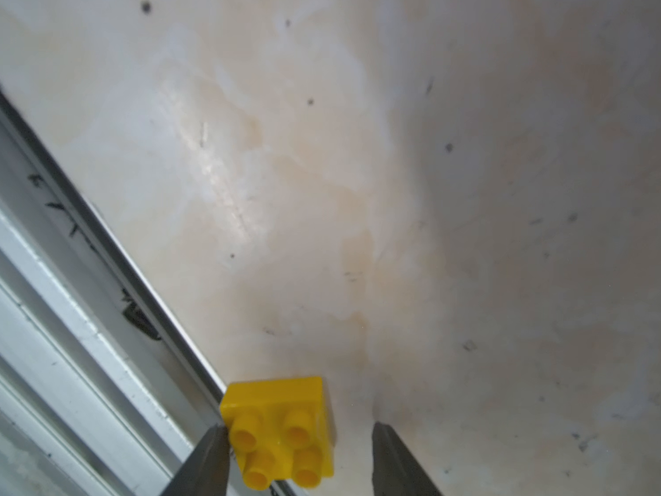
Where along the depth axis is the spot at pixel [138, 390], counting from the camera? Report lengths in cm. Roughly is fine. 9 cm
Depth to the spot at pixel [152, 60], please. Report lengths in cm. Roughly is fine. 7 cm
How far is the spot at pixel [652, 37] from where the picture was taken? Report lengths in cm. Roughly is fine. 7 cm
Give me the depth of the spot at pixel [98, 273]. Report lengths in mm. 82 mm
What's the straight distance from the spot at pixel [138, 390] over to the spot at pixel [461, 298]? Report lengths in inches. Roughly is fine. 4 in
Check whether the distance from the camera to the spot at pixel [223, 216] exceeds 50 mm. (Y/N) Y
